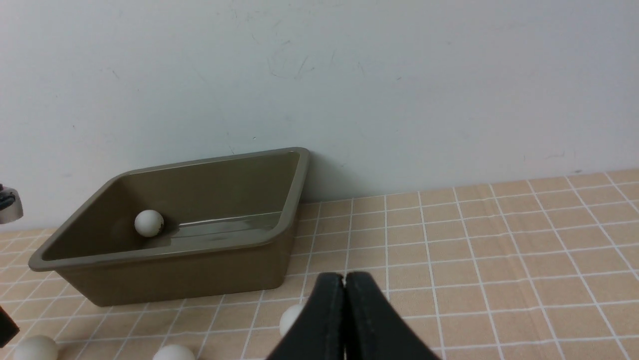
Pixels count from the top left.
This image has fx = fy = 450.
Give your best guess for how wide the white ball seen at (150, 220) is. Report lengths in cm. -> About 3.9cm
